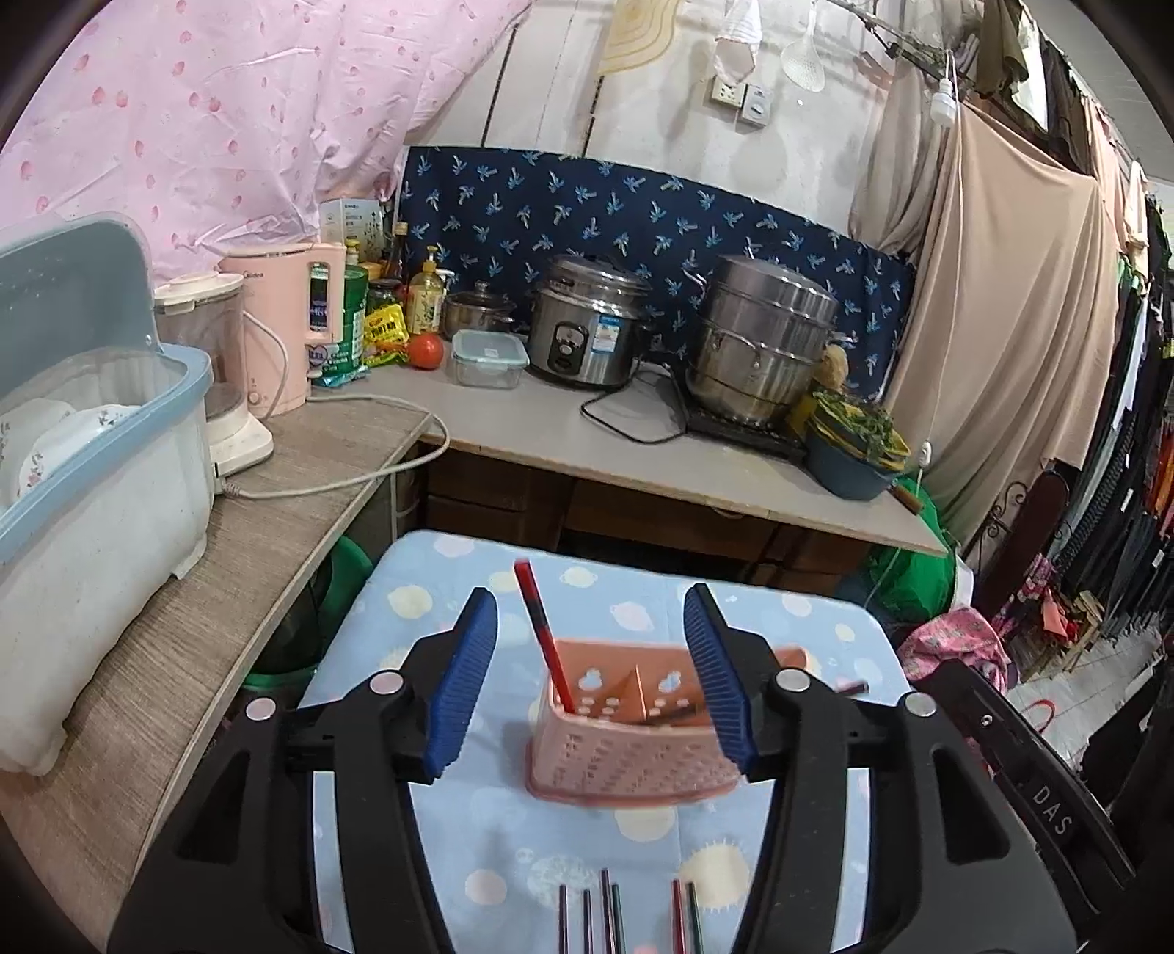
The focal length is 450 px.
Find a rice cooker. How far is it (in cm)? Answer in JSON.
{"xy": [587, 323], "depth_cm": 86.0}
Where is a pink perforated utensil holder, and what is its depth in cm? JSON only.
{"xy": [631, 742], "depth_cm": 23.2}
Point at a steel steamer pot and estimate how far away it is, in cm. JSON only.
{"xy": [762, 353], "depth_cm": 78.2}
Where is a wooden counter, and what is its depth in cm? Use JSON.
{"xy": [221, 587], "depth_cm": 29.3}
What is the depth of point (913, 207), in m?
0.840
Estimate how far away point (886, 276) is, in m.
0.965
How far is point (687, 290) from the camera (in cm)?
108.8
